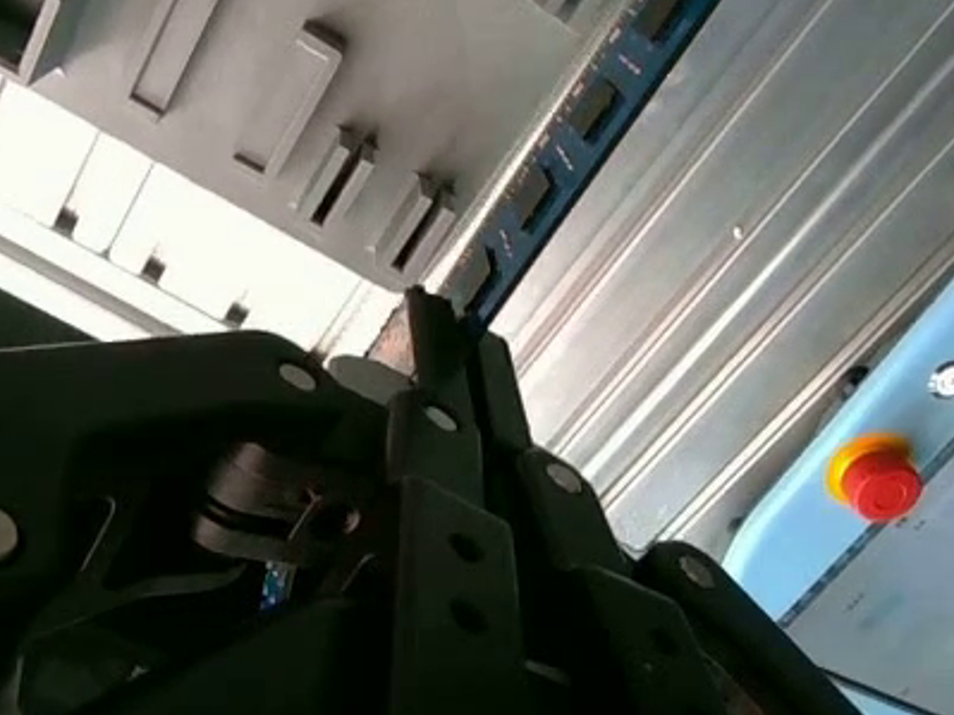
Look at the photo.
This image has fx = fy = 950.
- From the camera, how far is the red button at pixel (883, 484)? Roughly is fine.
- About 0.39m
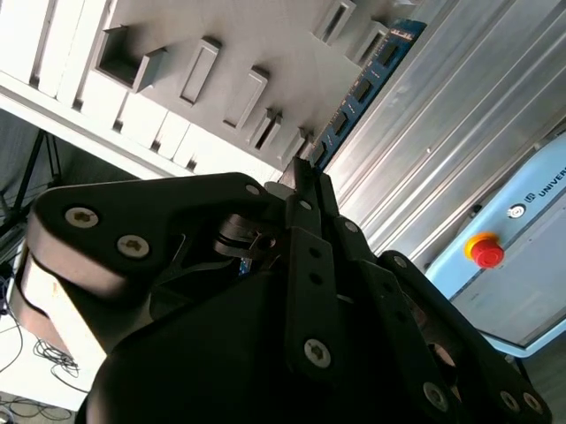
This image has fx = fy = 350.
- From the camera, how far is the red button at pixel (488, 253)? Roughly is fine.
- About 0.35m
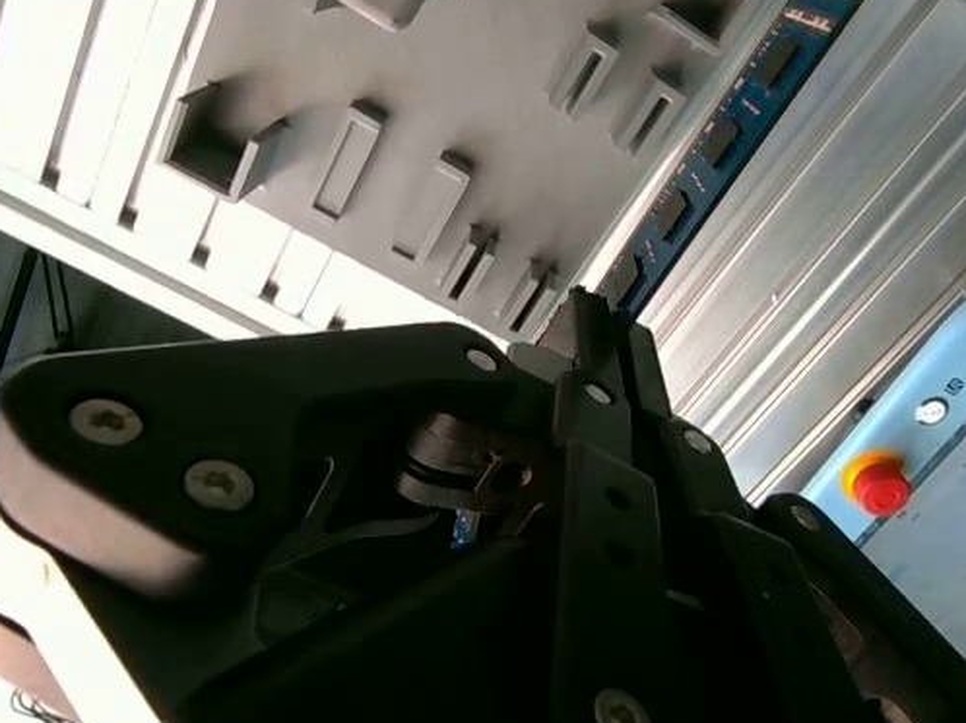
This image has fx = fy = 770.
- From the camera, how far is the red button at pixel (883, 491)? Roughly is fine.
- About 0.42m
